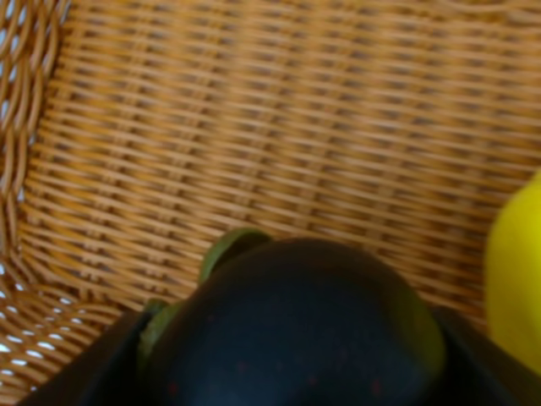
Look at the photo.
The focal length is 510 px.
By my estimate, the point at 341,151 is 17.7 cm from the camera.
A straight line from the point at 440,231 to the point at 341,151 would be 4.2 cm long.
The depth of the point at 448,104 is 17.2 cm.
